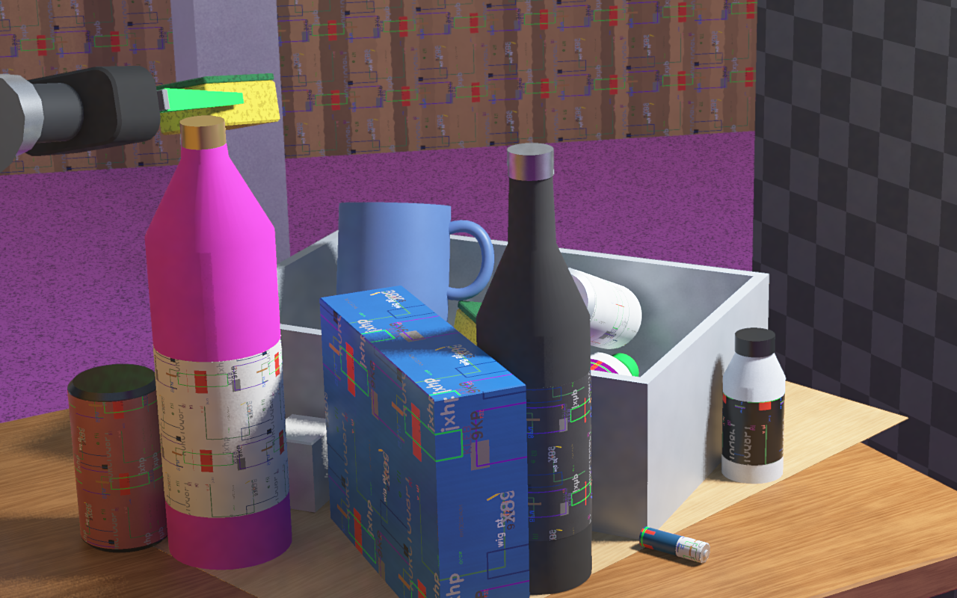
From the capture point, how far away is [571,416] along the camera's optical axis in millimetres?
1406

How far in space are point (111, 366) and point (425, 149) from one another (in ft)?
11.431

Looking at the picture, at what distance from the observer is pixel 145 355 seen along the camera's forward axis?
146.60 inches

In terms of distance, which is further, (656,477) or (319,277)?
(319,277)

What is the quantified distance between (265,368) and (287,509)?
0.379 ft

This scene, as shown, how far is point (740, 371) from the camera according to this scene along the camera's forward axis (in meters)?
1.584

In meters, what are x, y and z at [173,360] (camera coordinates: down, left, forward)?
(0.042, 0.206, 1.445)

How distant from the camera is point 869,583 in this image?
4.760 feet

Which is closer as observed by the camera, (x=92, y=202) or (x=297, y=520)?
(x=297, y=520)

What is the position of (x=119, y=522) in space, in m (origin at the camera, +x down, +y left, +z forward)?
(0.158, 0.254, 1.505)

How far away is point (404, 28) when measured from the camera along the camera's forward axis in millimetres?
4886

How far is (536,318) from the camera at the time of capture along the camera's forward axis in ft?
4.528

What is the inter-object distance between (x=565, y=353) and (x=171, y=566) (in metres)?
0.329

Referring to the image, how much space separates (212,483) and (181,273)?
0.499ft

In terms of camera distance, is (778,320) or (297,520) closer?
(297,520)

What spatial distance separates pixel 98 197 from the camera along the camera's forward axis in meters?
4.673

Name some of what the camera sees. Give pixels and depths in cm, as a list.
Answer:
- bottle (217, 361): 143.7 cm

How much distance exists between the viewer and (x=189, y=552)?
1491 mm
